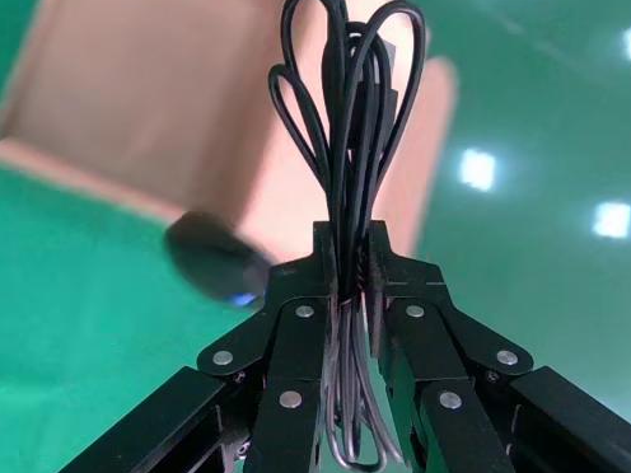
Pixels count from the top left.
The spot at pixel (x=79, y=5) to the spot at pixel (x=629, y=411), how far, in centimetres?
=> Approximately 90.5 centimetres
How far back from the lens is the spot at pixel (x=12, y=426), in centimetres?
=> Approximately 39.6 centimetres
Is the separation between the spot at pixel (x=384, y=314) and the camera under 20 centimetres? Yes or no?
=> Yes
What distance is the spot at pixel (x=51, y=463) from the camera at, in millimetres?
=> Approximately 409 millimetres
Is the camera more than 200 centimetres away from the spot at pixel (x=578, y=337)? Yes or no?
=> No
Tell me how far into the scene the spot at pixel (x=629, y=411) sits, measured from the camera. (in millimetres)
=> Approximately 847 millimetres
